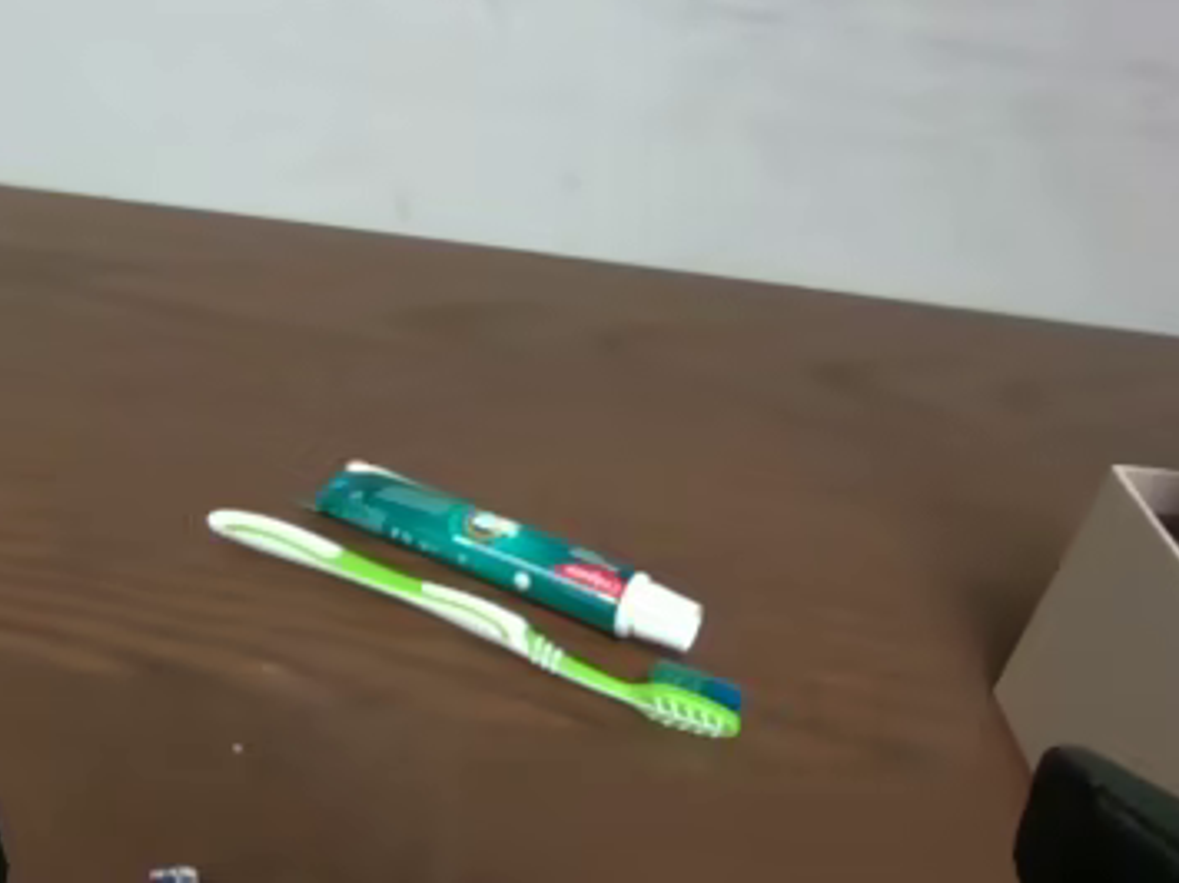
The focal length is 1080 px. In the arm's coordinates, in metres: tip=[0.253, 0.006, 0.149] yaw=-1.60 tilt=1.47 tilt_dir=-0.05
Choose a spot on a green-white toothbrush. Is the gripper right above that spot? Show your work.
Green-white toothbrush: pixel (685, 702)
Where the gripper would land: below the image
Error right in the image ≈ 0.083 m
Error up in the image ≈ 0.167 m
Image right, in the arm's axes = (cos(yaw), sin(yaw)) = (cos(-1.60), sin(-1.60)) = (-0.029, -1.000)
Image up, in the arm's axes = (-sin(yaw), cos(yaw)) = (1.000, -0.029)
Move = error right × image right + error up × image up = 0.083 × (-0.029, -1.000) + 0.167 × (1.000, -0.029) = (0.165, -0.088) m
New position = tip + move = (0.253, 0.006) + (0.165, -0.088) = (0.418, -0.082) m
Length of the move = √(0.165² + (-0.088)²) = 0.187 m
Lined up (within 0.02 m)? 0.187 ≥ 0.02, so no
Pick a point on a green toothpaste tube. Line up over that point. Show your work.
Green toothpaste tube: pixel (523, 559)
Where the gripper would land: below the image
Error right in the image ≈ 0.034 m
Error up in the image ≈ 0.217 m
Image right, in the arm's axes = (cos(yaw), sin(yaw)) = (cos(-1.60), sin(-1.60)) = (-0.029, -1.000)
Image up, in the arm's axes = (-sin(yaw), cos(yaw)) = (1.000, -0.029)
Move = error right × image right + error up × image up = 0.034 × (-0.029, -1.000) + 0.217 × (1.000, -0.029) = (0.216, -0.040) m
New position = tip + move = (0.253, 0.006) + (0.216, -0.040) = (0.469, -0.034) m
Length of the move = √(0.216² + (-0.040)²) = 0.220 m
Lined up to begin with (within 0.02 m)? 0.220 ≥ 0.02, so no
